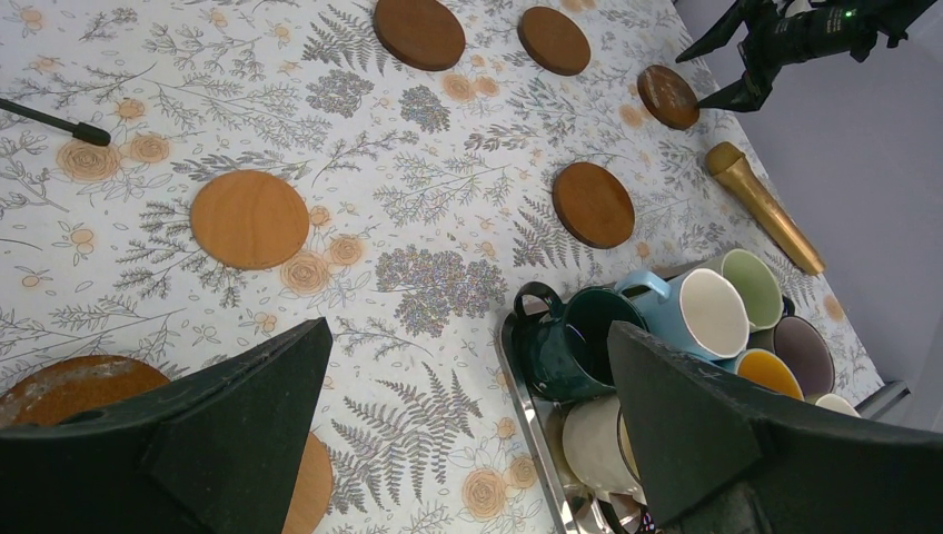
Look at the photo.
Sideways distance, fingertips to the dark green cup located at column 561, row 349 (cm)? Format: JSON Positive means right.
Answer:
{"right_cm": 7.3}
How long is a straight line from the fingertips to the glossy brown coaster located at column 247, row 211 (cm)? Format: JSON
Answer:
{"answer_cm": 31.7}
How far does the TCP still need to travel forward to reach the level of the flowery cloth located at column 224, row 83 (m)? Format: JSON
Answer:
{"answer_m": 0.330}
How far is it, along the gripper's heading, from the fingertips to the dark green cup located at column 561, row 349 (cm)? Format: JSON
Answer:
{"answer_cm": 11.9}
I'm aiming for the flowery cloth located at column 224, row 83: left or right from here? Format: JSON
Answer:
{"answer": "left"}
